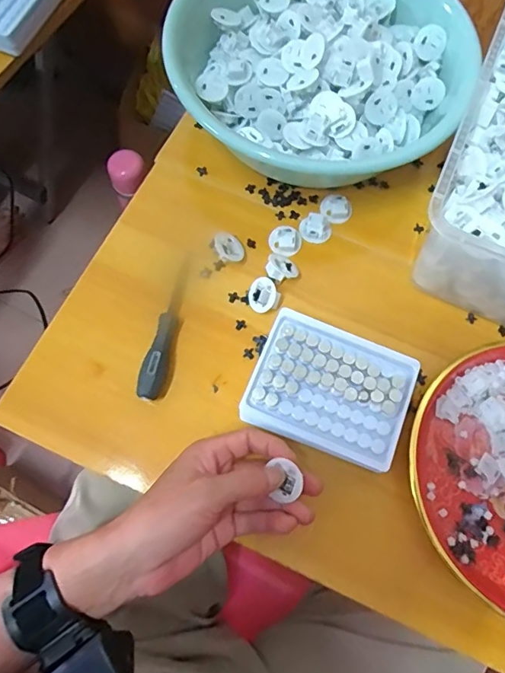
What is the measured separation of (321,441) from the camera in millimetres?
394

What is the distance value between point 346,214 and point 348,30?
0.178m

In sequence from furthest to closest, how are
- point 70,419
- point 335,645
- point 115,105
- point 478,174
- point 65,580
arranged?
1. point 115,105
2. point 335,645
3. point 70,419
4. point 478,174
5. point 65,580

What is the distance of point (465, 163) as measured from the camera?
1.222 ft

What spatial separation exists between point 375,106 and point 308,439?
31.5 centimetres

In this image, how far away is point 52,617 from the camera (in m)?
0.323

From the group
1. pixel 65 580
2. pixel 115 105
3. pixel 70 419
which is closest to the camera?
pixel 65 580

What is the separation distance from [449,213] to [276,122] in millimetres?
198

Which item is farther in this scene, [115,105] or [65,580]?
[115,105]

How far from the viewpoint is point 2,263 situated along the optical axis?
2.946ft

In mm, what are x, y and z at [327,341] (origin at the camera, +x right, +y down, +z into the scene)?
(65, 4, 408)

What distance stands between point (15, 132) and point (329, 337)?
0.711 m

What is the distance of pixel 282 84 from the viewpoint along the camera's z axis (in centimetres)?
44.2

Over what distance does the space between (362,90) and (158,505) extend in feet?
1.275

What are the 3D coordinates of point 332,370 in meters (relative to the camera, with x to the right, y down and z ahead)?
(0.068, 0.028, 0.401)

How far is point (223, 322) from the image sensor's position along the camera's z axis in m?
0.446

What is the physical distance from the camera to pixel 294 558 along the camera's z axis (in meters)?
0.394

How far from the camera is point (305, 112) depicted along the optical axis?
445mm

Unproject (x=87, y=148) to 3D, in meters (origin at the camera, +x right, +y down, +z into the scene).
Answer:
(-0.339, -0.387, 0.963)

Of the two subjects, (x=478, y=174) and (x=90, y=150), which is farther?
(x=90, y=150)

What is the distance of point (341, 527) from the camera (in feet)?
1.312

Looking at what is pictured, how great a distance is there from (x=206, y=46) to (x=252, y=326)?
0.285 m
